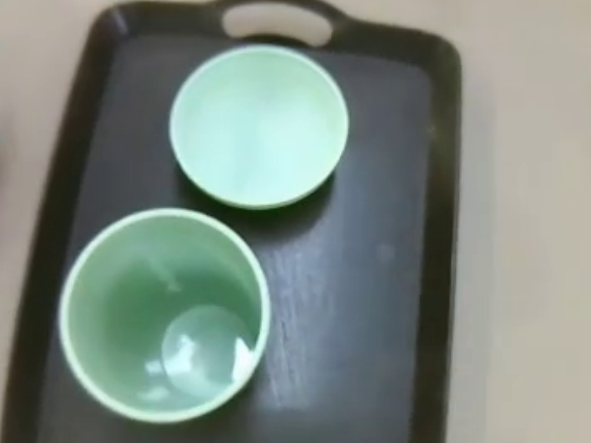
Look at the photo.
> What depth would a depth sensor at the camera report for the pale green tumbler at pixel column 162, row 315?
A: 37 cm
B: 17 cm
A
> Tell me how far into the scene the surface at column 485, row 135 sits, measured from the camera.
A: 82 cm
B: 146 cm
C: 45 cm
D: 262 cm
C
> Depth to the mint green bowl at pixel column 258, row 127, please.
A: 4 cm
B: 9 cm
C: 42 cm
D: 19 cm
C
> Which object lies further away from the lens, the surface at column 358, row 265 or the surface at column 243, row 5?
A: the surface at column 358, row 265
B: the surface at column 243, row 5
B
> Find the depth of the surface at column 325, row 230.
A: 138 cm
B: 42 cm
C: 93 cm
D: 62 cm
B
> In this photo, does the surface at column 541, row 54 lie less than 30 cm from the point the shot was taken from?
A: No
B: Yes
A
